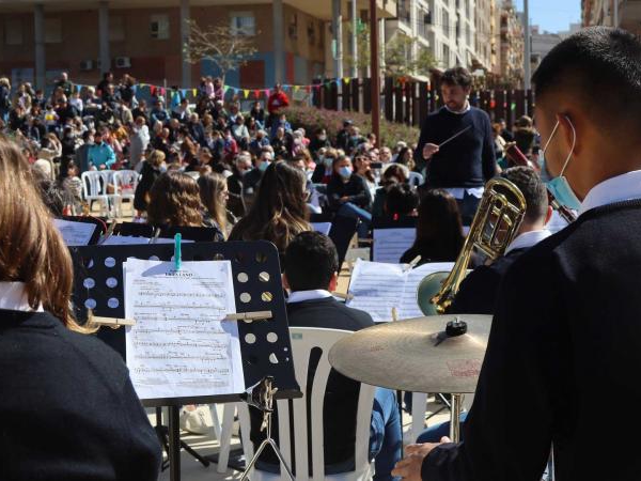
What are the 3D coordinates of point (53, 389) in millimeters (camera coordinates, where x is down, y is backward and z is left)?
(290, -1933, 519)

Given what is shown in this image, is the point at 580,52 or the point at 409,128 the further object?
the point at 409,128

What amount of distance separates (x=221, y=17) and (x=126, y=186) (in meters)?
24.1

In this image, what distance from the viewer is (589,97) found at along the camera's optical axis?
2.03 m

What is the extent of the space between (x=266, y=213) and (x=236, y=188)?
27.7ft

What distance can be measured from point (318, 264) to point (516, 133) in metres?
7.84

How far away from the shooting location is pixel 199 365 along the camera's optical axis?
3226 millimetres

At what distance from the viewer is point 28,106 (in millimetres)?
25135

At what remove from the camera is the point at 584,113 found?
6.67 ft

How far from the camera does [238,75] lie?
42.4 meters

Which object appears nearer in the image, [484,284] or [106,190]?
[484,284]

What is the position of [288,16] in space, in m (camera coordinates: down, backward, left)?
(-9.57, -42.64, 1.35)

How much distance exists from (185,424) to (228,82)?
121 ft

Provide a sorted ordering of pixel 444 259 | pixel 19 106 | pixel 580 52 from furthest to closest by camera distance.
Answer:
1. pixel 19 106
2. pixel 444 259
3. pixel 580 52

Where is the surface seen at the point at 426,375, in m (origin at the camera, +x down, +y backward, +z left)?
(0.36, -2.69, -0.29)

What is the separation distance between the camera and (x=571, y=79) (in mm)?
2045

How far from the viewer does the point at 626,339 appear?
72.2 inches

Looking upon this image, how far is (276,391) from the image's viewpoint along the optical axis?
10.7 feet

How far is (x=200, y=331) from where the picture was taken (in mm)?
3261

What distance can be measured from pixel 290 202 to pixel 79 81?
38.3 meters

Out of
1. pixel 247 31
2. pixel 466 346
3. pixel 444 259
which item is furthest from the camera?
pixel 247 31

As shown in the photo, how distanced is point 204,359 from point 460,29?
79.6 m

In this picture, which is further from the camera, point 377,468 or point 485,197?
point 377,468
